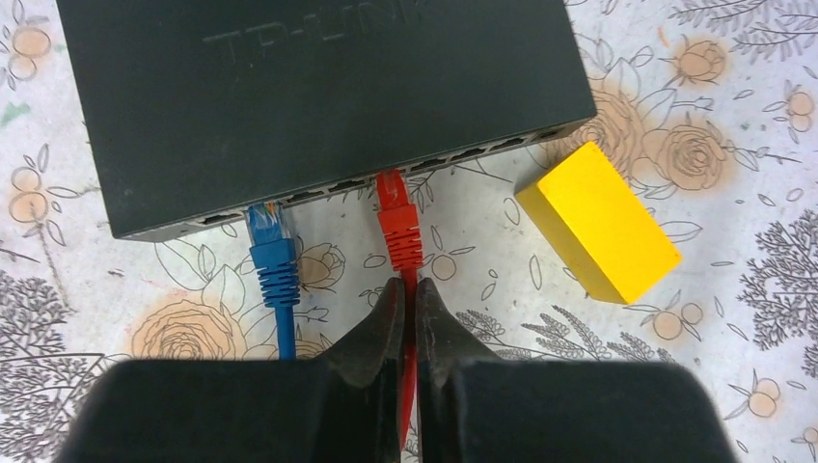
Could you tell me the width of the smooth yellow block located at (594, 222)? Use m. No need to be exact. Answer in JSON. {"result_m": 0.03}
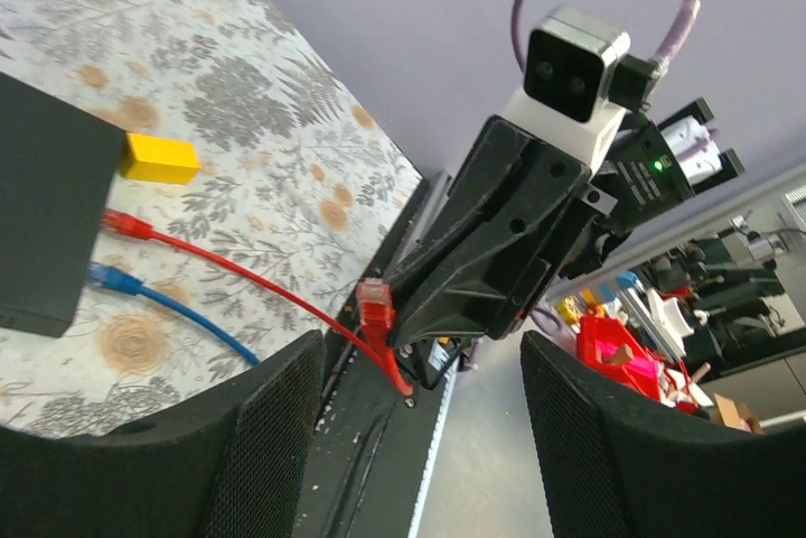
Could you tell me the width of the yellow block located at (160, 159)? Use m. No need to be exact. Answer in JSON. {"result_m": 0.03}
